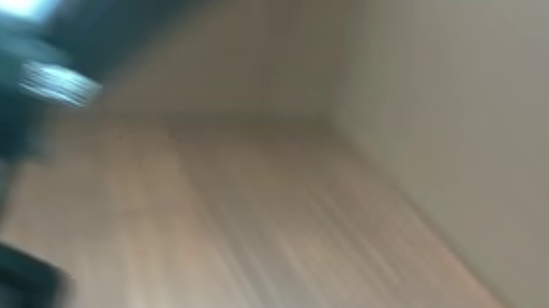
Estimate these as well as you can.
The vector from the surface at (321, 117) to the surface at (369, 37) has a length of 158 mm.
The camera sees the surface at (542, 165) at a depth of 643 mm.
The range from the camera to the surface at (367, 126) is 929 mm.
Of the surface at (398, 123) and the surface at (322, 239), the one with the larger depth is the surface at (398, 123).
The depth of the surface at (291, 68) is 965 mm.
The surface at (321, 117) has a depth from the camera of 1022 mm.
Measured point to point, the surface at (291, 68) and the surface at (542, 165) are 418 mm apart.
